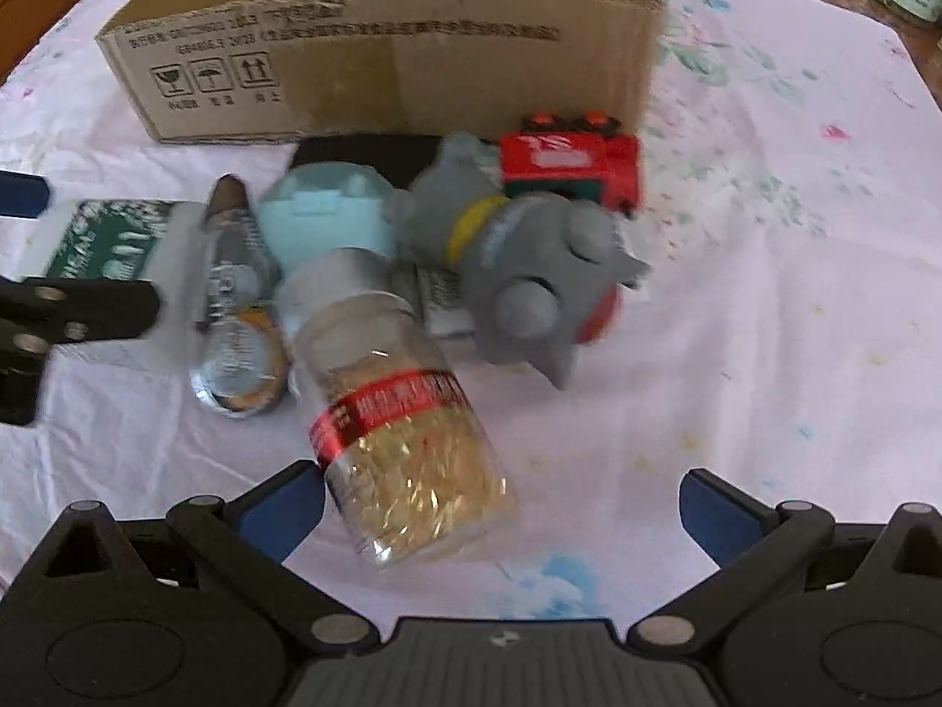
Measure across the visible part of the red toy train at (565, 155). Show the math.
Real size ≈ 4.9 cm
Edges: (500, 145), (639, 167)
Size in the image = sqrt((639 - 500)^2 + (167 - 145)^2) = 141 px
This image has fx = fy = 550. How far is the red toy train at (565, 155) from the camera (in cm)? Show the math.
Distance from the camera = focal length * real size / size in the image = 550 * 4.9 / 141 = 19.1 cm
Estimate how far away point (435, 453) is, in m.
0.133
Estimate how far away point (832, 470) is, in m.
0.167
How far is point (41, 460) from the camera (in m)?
0.163
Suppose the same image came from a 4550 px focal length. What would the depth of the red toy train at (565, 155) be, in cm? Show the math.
Distance from the camera = focal length * real size / size in the image = 4550 * 4.9 / 141 = 158.1 cm
